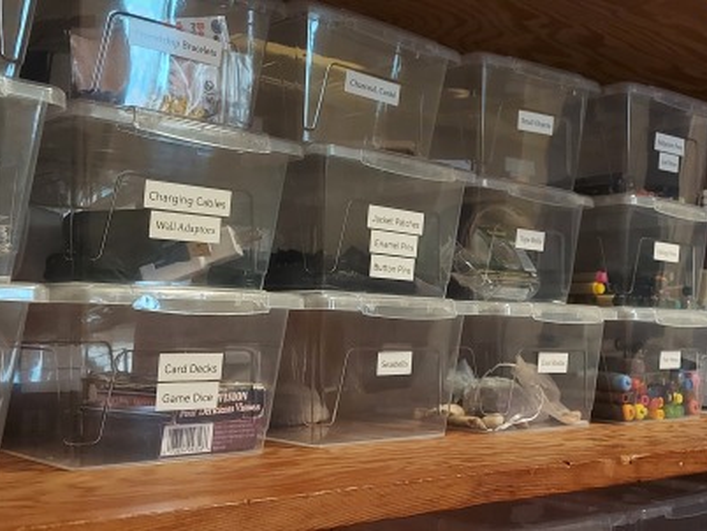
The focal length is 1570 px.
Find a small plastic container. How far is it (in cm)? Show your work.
Location: (143, 373)
Opposite edges: (16, 387), (276, 359)
Apparent size = sqrt((276 - 16)^2 + (387 - 359)^2) = 262 px
Actual size ≈ 18.1 cm
Depth = focal length * actual size / apparent size = 1570 * 18.1 / 262 = 108.5 cm
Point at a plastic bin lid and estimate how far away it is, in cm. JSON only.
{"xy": [150, 298], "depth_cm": 106.7}
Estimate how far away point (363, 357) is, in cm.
122.8
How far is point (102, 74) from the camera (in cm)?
106.9
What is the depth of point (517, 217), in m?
1.36
